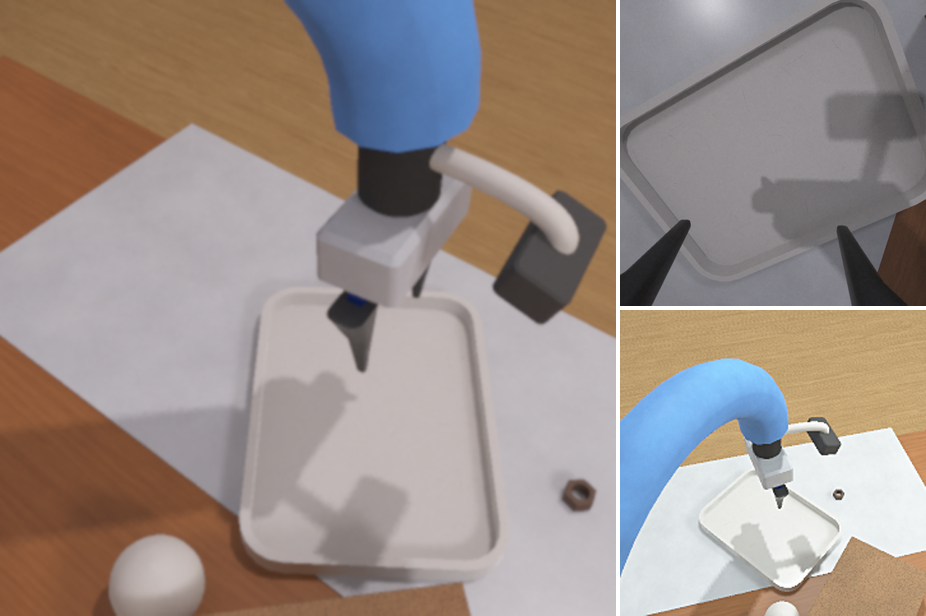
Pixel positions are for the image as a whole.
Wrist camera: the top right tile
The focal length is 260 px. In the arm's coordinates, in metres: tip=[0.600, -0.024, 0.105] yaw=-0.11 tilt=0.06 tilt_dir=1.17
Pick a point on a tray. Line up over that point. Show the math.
Tray: pixel (782, 141)
Going straight down, the gripper lands at: (773, 152)
Offset right in the image ≈ 0.008 m
Offset up in the image ≈ 0.009 m
Image right, in the arm's axes = (cos(yaw), sin(yaw)) = (cos(-0.11), sin(-0.11)) = (0.994, -0.110)
Image up, in the arm's axes = (-sin(yaw), cos(yaw)) = (0.110, 0.994)
Move = offset right · image right + offset up · image up = 0.008 · (0.994, -0.110) + 0.009 · (0.110, 0.994) = (0.009, 0.008) m
Target = tip + move = (0.600, -0.024) + (0.009, 0.008) = (0.609, -0.016) m
Length of the move = √(0.009² + 0.008²) = 0.012 m
Already lined up (within 0.02 m)? 0.012 < 0.02, so yes
